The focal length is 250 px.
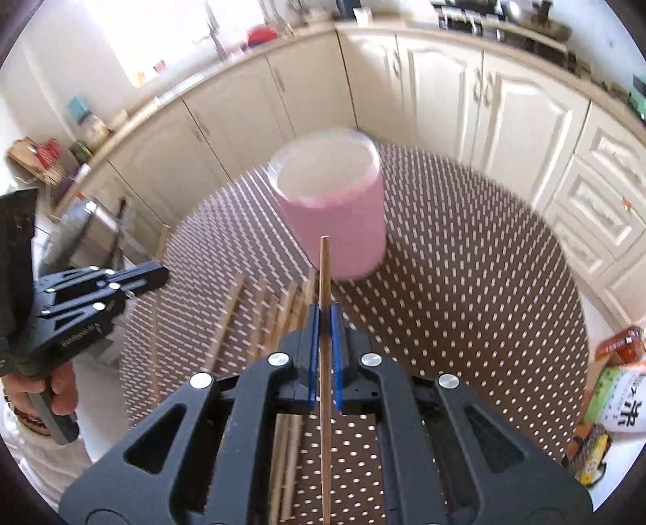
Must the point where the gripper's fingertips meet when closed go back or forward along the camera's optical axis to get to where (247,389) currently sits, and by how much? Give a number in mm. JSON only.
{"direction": "back", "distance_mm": 66}

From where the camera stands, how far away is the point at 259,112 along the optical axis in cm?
97.9

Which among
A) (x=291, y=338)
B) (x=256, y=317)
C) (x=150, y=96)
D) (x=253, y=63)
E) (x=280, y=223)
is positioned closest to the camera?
(x=291, y=338)

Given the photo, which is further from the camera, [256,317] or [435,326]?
[256,317]

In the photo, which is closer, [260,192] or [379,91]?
[260,192]

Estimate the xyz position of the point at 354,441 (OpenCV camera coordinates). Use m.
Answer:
(0.023, 0.145, 0.148)

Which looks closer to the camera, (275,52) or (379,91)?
(275,52)

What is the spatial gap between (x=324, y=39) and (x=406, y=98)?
1.624 ft

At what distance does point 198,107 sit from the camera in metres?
0.80

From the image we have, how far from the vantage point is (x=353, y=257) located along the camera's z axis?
0.658 feet

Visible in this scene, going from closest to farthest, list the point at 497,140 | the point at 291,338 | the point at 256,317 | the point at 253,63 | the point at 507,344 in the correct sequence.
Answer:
the point at 291,338 < the point at 507,344 < the point at 256,317 < the point at 497,140 < the point at 253,63

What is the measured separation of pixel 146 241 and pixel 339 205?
123.0 cm

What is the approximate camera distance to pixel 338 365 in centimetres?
8.0

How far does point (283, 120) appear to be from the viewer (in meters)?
1.08

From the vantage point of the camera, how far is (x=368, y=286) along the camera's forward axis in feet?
0.72

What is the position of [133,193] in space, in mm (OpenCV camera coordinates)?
(-841, -255, 839)

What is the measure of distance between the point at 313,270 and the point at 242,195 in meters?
0.17

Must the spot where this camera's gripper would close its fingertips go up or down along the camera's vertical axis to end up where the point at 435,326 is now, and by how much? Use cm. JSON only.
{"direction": "down", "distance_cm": 2.5}

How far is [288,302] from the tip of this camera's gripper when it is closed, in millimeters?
105

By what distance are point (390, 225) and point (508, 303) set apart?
0.14 metres

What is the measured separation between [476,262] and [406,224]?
0.267 ft

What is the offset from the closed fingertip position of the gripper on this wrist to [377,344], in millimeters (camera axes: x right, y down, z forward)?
(42, 39, 60)

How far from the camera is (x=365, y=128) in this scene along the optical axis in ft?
4.32

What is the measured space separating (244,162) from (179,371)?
1083 millimetres

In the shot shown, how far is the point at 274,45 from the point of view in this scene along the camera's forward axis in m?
0.79

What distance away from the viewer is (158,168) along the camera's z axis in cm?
85.6

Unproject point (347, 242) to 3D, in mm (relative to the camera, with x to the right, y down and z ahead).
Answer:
(17, -7, 184)
